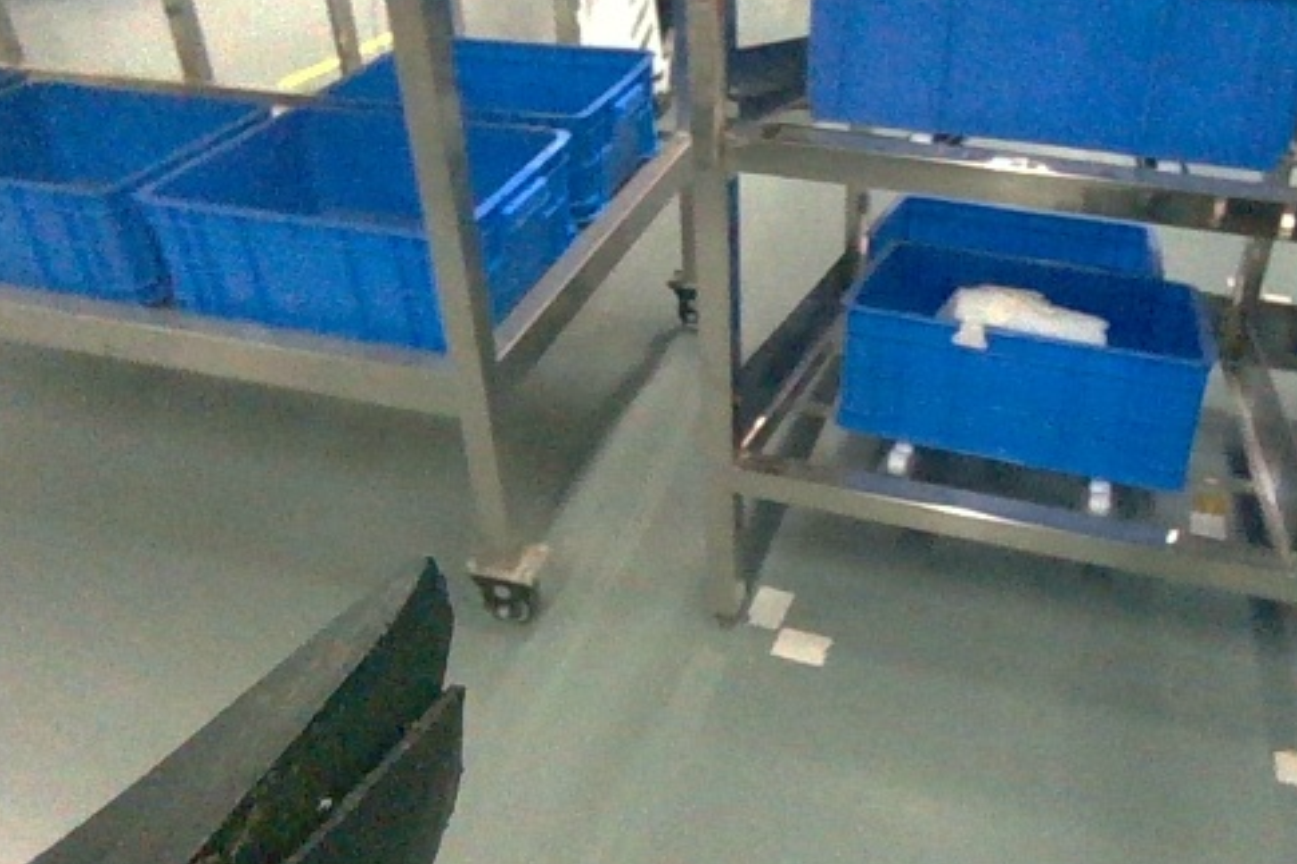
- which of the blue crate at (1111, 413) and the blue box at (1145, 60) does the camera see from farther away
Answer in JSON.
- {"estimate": "blue crate"}
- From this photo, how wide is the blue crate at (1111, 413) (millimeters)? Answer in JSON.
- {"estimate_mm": 401}
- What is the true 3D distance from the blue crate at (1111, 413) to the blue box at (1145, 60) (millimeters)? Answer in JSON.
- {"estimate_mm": 428}
